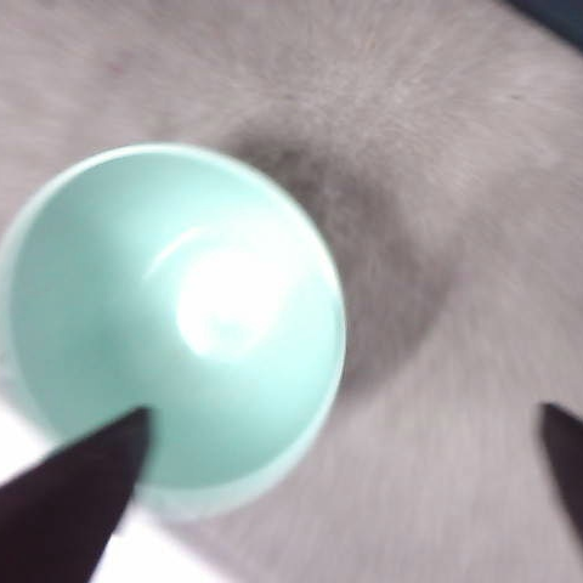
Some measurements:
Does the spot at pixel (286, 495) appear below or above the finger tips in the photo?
The spot at pixel (286, 495) appears below the finger tips in the photo.
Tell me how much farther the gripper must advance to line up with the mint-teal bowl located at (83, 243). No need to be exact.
0.08 m ahead.
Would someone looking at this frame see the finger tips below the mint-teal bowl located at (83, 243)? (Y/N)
Y.
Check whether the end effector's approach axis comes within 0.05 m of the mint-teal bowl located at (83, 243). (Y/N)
N
